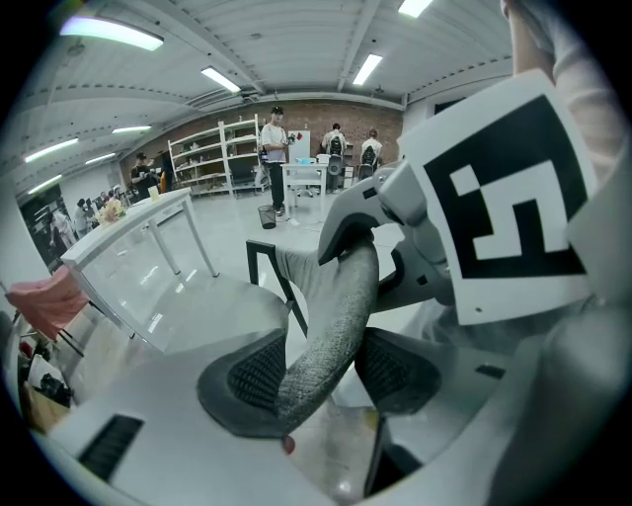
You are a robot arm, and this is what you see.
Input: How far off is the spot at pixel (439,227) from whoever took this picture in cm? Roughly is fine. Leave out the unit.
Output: 8
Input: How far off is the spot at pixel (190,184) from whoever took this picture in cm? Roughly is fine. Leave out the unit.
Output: 364
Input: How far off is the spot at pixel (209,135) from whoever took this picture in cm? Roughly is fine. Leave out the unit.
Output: 313
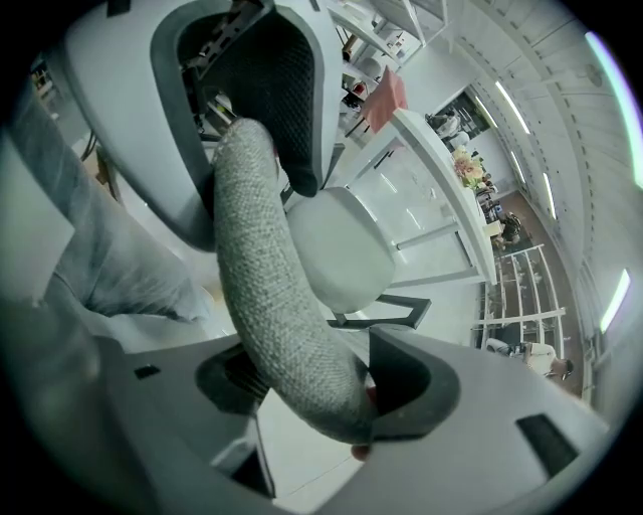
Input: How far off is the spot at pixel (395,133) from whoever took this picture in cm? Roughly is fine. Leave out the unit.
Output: 41
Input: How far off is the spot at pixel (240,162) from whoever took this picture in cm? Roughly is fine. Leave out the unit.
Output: 7
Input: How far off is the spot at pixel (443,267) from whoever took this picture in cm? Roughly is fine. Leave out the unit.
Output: 187
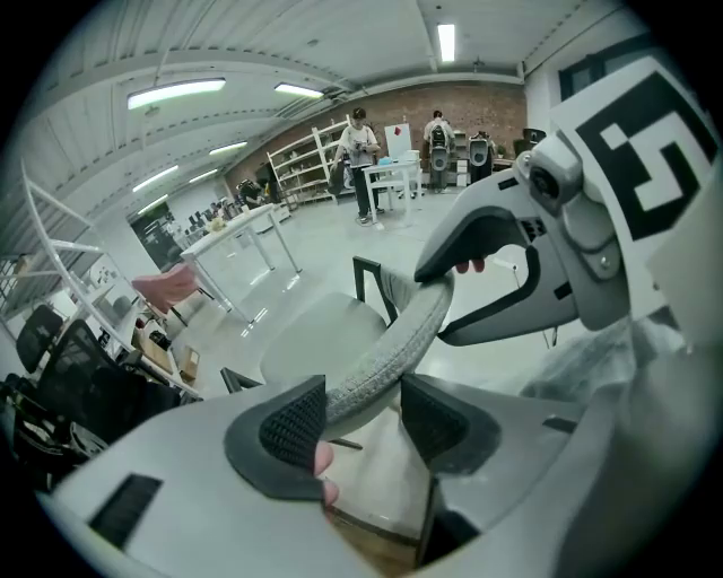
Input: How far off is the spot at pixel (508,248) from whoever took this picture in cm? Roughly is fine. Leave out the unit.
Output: 143
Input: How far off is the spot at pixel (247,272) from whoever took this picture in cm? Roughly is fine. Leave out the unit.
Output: 227
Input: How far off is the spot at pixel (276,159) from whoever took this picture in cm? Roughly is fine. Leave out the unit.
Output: 453
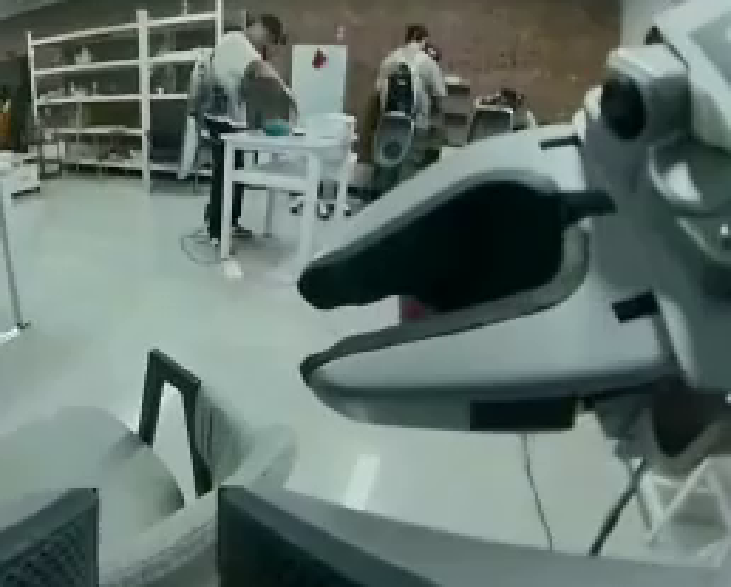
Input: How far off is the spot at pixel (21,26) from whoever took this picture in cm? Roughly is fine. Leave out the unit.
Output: 415
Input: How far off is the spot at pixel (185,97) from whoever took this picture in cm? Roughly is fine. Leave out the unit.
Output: 425
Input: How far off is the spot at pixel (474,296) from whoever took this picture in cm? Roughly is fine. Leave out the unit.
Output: 19
